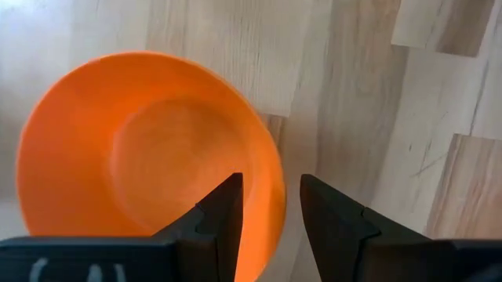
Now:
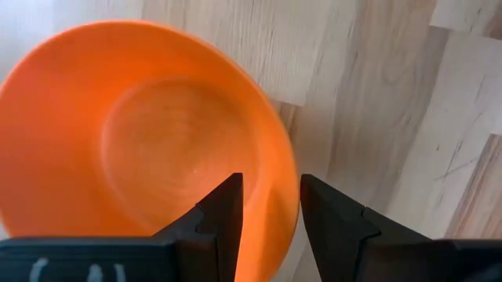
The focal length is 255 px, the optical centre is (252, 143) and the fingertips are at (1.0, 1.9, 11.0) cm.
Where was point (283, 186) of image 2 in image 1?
[274, 189]
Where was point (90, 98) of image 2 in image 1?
[102, 119]
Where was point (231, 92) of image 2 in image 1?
[225, 108]
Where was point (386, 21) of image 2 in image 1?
[354, 42]
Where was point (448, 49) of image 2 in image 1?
[409, 63]
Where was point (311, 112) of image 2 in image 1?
[296, 122]
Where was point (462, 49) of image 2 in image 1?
[421, 63]
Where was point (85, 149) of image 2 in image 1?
[98, 160]
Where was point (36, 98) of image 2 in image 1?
[58, 121]
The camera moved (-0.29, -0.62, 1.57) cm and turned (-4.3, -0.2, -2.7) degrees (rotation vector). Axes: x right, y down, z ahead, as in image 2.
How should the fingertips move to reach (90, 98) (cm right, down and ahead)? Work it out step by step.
Match in image 1: (102, 119)
Lens distortion: small
Corrected for the turn = (102, 119) rotated by (4.3, 0.2, 2.7) degrees = (103, 92)
Parallax in x = 103 - 90 = 13 px
Pixels from centre = 103 - 252 = -149 px
Depth = (focal length · move right - pixels from centre · move ahead) / parallax = (255 · (-0.29) - (-149) · 1.57) / 13 = (-73.95 - (-233.93)) / 13 = 159.98 / 13 = 12.3 cm
Right of the camera = (x - centre x) · depth / focal length = (90 - 252) · 12.3 / 255 = -7.8 cm
Down from the camera = (y - centre y) · depth / focal length = (98 - 143) · 12.3 / 255 = -2.2 cm
From the fingertips = (right, down, depth) - fingertips = (-7.8, -2.2, 12.3) - (1.0, 1.9, 11.0) = (-8.8, -4.1, 1.3) cm
Would the fingertips close on that exact spot? no
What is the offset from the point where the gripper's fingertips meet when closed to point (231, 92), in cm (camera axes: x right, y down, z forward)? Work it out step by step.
Match in image 1: (225, 108)
Lens distortion: small
Corrected for the turn = (225, 108) rotated by (4.3, 0.2, 2.7) degrees = (228, 87)
Parallax in y = 87 - 92 = -5 px, too small to triangulate
Depth ≈ 12.0 cm
Right of the camera = (x - centre x) · depth / focal length = (231 - 252) · 12.0 / 255 = -1.0 cm
Down from the camera = (y - centre y) · depth / focal length = (92 - 143) · 12.0 / 255 = -2.4 cm
From the fingertips = (right, down, depth) - fingertips = (-1.0, -2.4, 12.0) - (1.0, 1.9, 11.0) = (-2.0, -4.3, 1.0) cm
Would the fingertips close on that exact spot? no
